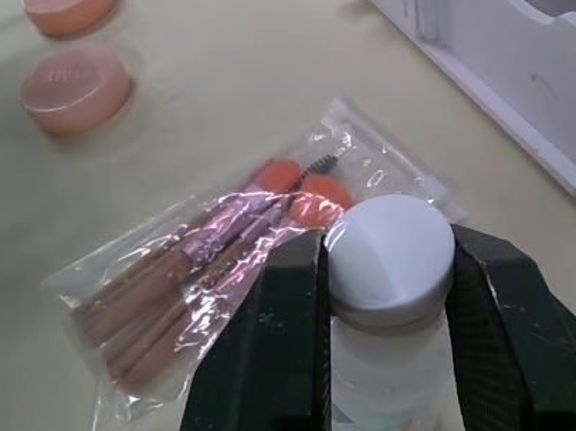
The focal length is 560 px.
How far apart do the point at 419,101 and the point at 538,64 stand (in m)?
0.063

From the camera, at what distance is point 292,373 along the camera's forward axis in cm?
6.4

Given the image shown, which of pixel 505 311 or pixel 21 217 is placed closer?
pixel 505 311

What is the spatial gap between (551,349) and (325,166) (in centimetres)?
16.5

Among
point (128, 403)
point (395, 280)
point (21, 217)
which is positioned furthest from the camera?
point (21, 217)

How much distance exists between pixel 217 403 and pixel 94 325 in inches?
6.09

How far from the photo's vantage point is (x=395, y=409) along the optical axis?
10.7cm

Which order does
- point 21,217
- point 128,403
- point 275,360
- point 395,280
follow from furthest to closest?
point 21,217, point 128,403, point 395,280, point 275,360

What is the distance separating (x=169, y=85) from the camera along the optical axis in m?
0.281

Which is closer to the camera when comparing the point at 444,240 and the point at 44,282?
the point at 444,240

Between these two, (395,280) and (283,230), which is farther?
(283,230)

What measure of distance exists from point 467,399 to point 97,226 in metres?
0.186

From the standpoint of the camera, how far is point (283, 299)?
73mm

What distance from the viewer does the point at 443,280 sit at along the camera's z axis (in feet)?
0.279

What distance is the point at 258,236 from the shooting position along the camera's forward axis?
0.683 feet

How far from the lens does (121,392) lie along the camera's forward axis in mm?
187

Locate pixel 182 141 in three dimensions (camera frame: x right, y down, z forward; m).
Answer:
(-0.047, -0.033, 0.255)

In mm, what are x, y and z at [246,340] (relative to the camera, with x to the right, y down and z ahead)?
(-5, 15, 69)

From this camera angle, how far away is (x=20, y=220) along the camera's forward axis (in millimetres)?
249

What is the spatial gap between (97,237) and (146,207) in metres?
0.022

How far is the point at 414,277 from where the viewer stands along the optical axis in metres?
0.085

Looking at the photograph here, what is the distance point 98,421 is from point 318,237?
0.420 feet

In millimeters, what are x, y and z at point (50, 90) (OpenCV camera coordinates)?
(-115, -61, 278)
